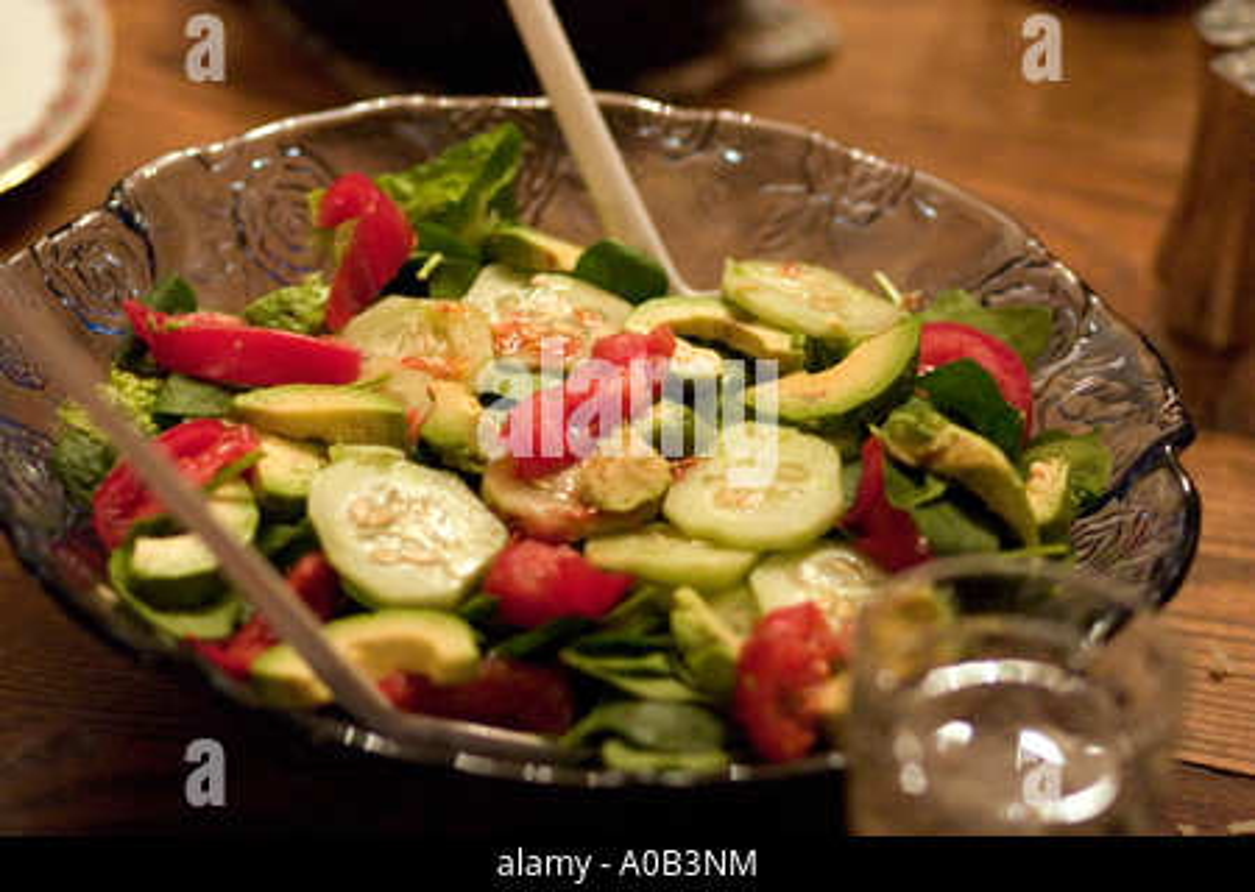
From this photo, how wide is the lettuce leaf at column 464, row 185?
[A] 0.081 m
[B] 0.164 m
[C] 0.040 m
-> C
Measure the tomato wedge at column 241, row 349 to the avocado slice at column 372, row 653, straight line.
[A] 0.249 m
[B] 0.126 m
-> B
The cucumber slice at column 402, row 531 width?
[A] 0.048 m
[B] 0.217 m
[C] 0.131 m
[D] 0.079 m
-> A
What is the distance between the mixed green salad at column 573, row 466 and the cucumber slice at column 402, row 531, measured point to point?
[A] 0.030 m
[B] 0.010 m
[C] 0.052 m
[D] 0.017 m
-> C
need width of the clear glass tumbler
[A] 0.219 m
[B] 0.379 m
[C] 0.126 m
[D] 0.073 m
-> D
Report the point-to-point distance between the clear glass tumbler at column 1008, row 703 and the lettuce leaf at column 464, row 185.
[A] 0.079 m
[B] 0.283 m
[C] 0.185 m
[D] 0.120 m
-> B
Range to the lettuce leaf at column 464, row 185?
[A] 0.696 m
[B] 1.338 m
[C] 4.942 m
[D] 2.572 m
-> A
